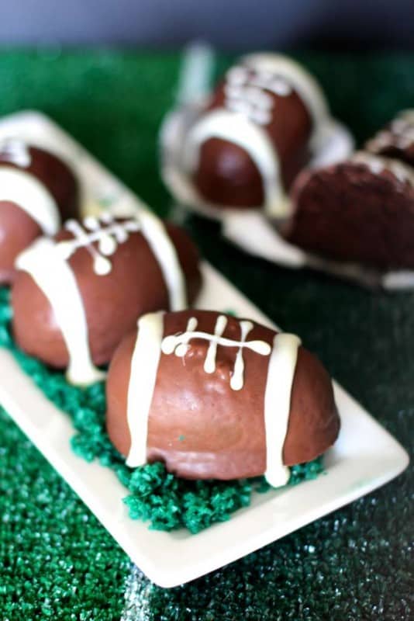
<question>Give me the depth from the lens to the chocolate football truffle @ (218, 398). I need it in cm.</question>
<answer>40.0 centimetres</answer>
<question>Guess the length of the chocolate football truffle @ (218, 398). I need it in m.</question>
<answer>0.071 metres</answer>
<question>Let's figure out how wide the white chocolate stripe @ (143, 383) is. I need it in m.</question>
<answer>0.008 metres</answer>
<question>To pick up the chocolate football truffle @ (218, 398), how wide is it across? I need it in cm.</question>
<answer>5.0 centimetres</answer>
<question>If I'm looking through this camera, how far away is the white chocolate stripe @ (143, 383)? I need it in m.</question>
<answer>0.405 metres</answer>
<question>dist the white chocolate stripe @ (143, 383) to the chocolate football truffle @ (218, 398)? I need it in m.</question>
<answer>0.024 metres</answer>
